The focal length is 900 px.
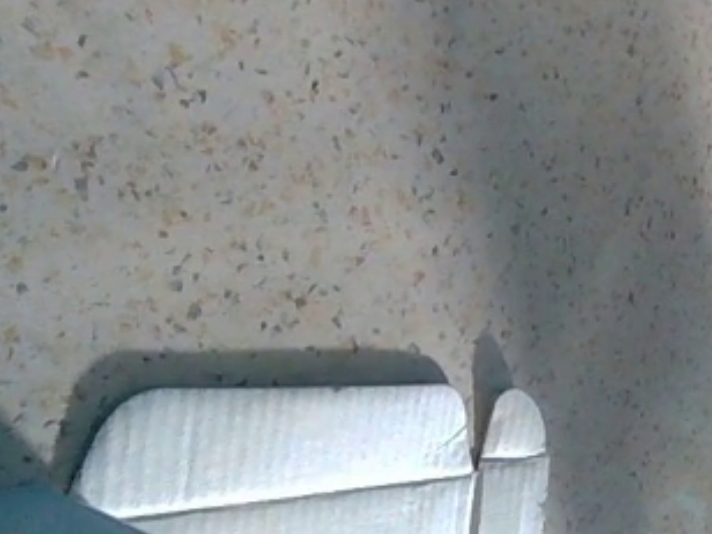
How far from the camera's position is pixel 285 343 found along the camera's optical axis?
0.705ft

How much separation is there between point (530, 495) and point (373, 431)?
7.9 cm

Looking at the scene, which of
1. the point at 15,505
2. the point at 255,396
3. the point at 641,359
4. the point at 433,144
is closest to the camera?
the point at 15,505

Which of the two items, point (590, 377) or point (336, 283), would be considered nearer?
point (336, 283)

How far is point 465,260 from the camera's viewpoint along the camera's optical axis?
25.6cm

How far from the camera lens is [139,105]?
0.612 feet

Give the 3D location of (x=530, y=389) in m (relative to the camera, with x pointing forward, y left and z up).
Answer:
(0.281, -0.056, -0.039)

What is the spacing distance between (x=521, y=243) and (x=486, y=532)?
9.0 centimetres

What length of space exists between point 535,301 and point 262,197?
4.27 inches

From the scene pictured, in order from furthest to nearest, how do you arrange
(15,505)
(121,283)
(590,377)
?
(590,377)
(121,283)
(15,505)

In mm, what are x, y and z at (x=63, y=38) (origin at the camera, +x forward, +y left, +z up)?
(175, 54, 42)

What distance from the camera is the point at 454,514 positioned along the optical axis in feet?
0.856

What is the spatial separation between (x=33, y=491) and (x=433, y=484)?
11.9cm

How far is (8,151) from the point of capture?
17.0 centimetres

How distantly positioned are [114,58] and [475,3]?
10.9cm

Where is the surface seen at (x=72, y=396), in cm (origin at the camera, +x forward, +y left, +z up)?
(18.0, 5.6, -2.6)

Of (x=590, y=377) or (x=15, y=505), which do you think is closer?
(x=15, y=505)

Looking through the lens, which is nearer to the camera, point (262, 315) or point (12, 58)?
point (12, 58)

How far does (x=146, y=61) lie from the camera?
187mm

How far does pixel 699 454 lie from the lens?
36.6cm

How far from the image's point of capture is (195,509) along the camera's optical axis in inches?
7.88

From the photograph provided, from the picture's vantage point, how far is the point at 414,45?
0.776ft

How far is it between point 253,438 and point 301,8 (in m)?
0.099
